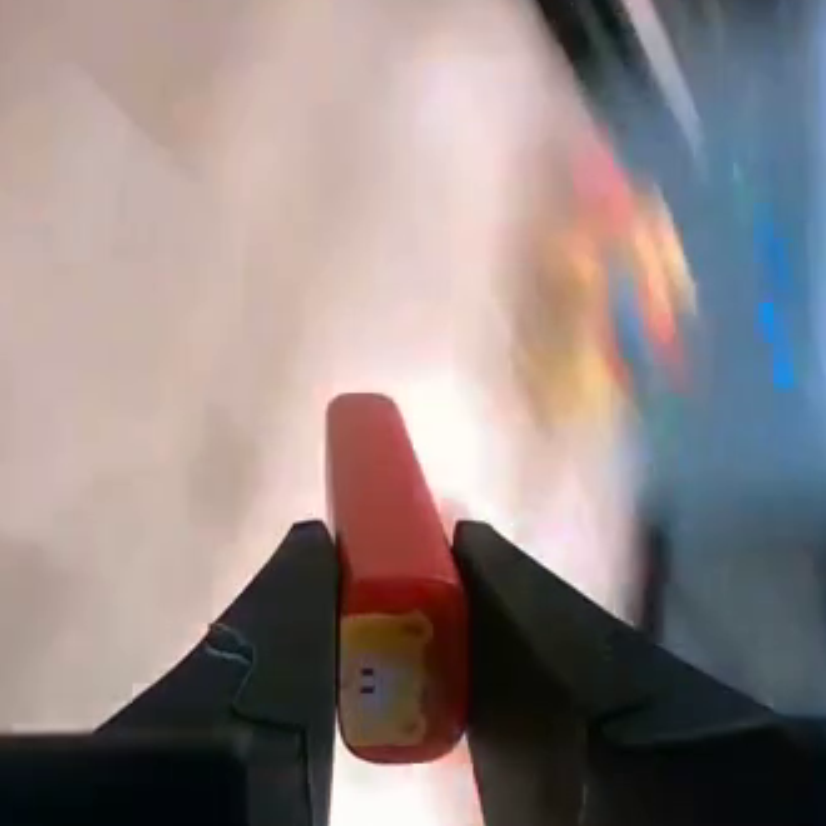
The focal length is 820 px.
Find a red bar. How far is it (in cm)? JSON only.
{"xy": [384, 571], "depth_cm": 8.7}
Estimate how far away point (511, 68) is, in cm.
45.6
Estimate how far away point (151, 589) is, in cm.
24.1
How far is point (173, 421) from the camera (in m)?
0.252
